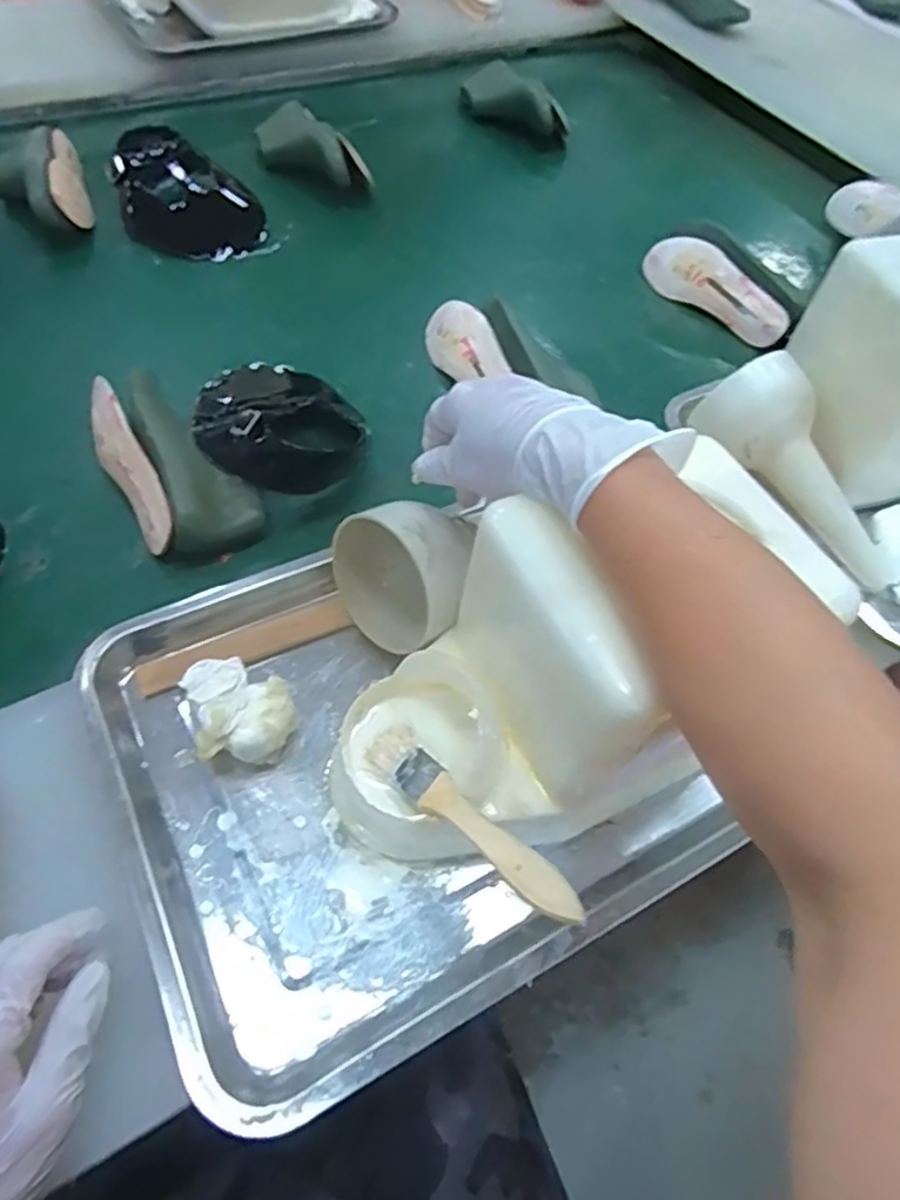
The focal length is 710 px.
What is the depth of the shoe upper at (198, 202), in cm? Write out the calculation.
Opposite edges: (119, 137), (258, 248)
Real size across the view ≈ 19.9 cm
Size in the image = √((258 − 119)² + (248 − 137)²) = 178 px
Depth = focal length × real size ÷ size in the image = 710 × 19.9 ÷ 178 = 79.4 cm
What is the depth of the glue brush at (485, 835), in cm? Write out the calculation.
Opposite edges: (394, 755), (583, 924)
Real size across the view ≈ 12.1 cm
Size in the image = √((583 − 394)² + (924 − 755)²) = 254 px
Depth = focal length × real size ÷ size in the image = 710 × 12.1 ÷ 254 = 33.8 cm
